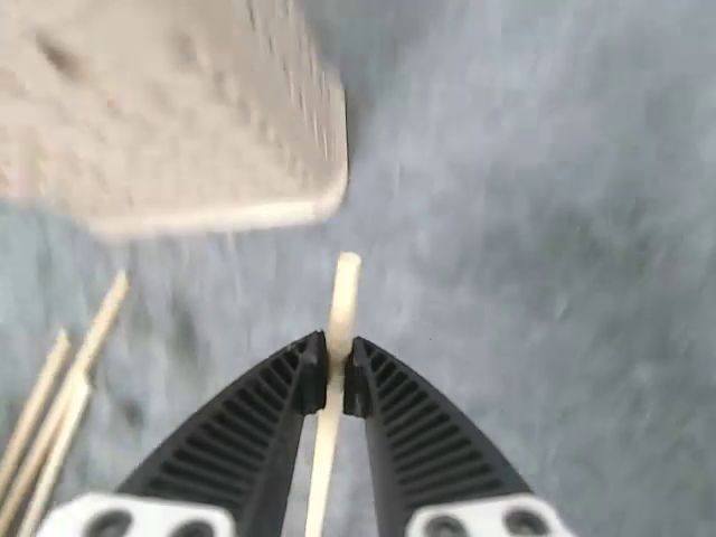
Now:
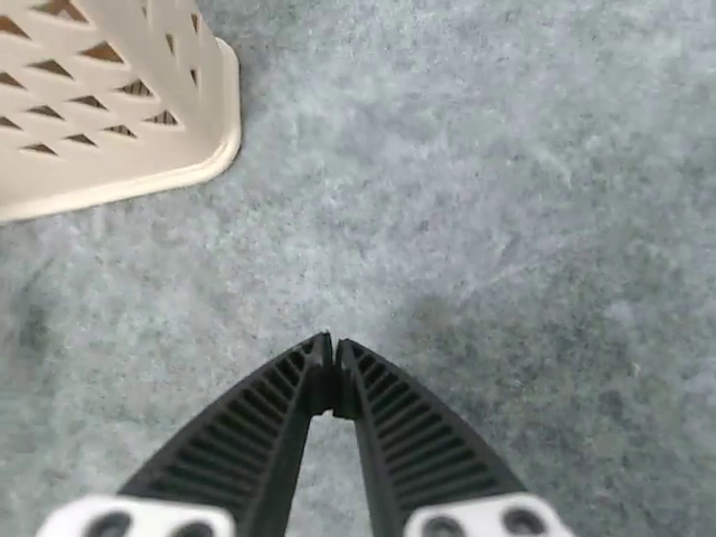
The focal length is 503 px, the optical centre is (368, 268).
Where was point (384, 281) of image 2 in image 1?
[463, 317]
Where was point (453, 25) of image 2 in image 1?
[539, 88]
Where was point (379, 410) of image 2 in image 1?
on the gripper
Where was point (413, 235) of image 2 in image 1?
[489, 281]
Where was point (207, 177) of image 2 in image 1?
[318, 208]
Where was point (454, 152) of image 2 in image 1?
[530, 213]
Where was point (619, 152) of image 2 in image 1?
[666, 232]
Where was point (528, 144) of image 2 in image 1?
[592, 215]
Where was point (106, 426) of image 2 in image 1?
hidden
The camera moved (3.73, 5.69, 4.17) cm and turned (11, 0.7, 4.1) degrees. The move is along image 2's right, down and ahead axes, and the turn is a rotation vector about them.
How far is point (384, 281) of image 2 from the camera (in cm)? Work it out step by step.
Match in image 1: (463, 317)
Lens distortion: small
With the camera's turn undone = (463, 317) rotated by (-11, -0.7, -4.1) degrees = (467, 410)
Parallax in y = 410 - 281 = 129 px
Pixels from centre = 410 - 268 = 142 px
Depth = (focal length * move down - pixels from centre * move ahead) / parallax = (503 * 5.69 - 142 * 4.17) / 129 = (2862.07 - 592.14) / 129 = 2269.93 / 129 = 17.6 cm
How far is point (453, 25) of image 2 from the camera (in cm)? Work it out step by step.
Match in image 1: (539, 88)
Lens distortion: small
With the camera's turn undone = (539, 88) rotated by (-11, -0.7, -4.1) degrees = (515, 181)
Parallax in y = 181 - 25 = 156 px
Pixels from centre = 181 - 268 = -87 px
Depth = (focal length * move down - pixels from centre * move ahead) / parallax = (503 * 5.69 - (-87) * 4.17) / 156 = (2862.07 - (-362.79)) / 156 = 3224.86 / 156 = 20.7 cm
